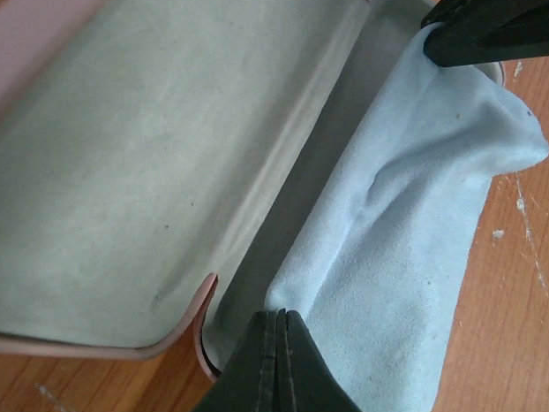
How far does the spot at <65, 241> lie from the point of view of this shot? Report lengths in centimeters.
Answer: The depth is 9.4 centimeters.
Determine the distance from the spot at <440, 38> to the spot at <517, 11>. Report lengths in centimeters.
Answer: I'd say 2.2 centimeters.
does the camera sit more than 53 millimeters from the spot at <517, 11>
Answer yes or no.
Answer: yes
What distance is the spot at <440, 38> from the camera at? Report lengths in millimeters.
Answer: It's 113 millimeters away.
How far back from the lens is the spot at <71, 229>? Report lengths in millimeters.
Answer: The spot at <71, 229> sits about 94 millimeters away.
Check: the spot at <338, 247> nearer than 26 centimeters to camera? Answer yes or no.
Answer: yes
